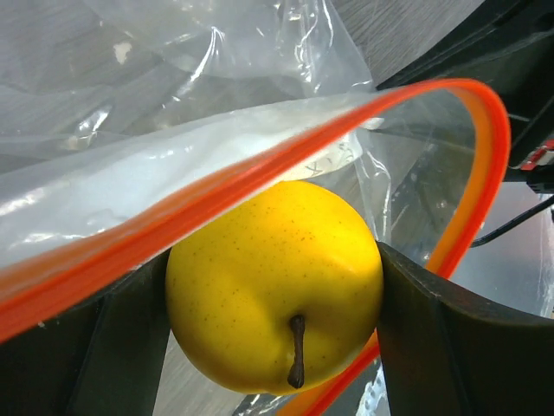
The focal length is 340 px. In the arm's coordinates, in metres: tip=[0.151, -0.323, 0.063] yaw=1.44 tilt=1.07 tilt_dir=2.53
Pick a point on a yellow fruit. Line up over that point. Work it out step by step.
Yellow fruit: pixel (293, 253)
Spot straight below the gripper: (213, 240)
Error right in the image ≈ -0.028 m (measured parallel to the ground, though from here the point appears right of the landing spot)
Error up in the image ≈ 0.003 m
Image right, in the arm's axes = (cos(yaw), sin(yaw)) = (cos(1.44), sin(1.44)) = (0.130, 0.991)
Image up, in the arm's axes = (-sin(yaw), cos(yaw)) = (-0.991, 0.130)
Move = error right × image right + error up × image up = -0.028 × (0.130, 0.991) + 0.003 × (-0.991, 0.130) = (-0.007, -0.027) m
New position = tip + move = (0.151, -0.323) + (-0.007, -0.027) = (0.144, -0.350) m
Distance to move = √((-0.007)² + (-0.027)²) = 0.028 m
Lined up already (within 0.02 m)? 0.028 ≥ 0.02, so no
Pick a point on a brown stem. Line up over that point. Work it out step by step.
Brown stem: pixel (297, 324)
Spot straight below the gripper: (213, 240)
Error right in the image ≈ -0.027 m (measured parallel to the ground, though from here the point appears right of the landing spot)
Error up in the image ≈ -0.017 m
Image right, in the arm's axes = (cos(yaw), sin(yaw)) = (cos(1.44), sin(1.44)) = (0.130, 0.991)
Image up, in the arm's axes = (-sin(yaw), cos(yaw)) = (-0.991, 0.130)
Move = error right × image right + error up × image up = -0.027 × (0.130, 0.991) + (-0.017) × (-0.991, 0.130) = (0.013, -0.029) m
New position = tip + move = (0.151, -0.323) + (0.013, -0.029) = (0.164, -0.352) m
Distance to move = √(0.013² + (-0.029)²) = 0.032 m
Lined up already (within 0.02 m)? 0.032 ≥ 0.02, so no
